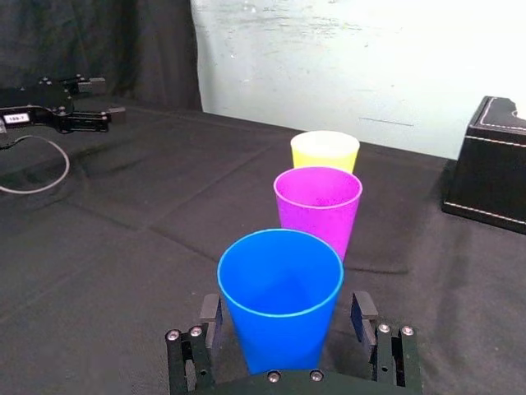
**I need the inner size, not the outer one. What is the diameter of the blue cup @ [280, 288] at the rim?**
about 60 mm

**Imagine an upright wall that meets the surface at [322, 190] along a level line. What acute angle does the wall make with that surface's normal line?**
about 85°

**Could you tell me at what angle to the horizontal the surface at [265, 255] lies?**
about 83°

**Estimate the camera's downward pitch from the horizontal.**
about 31°

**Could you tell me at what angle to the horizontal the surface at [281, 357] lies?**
about 81°

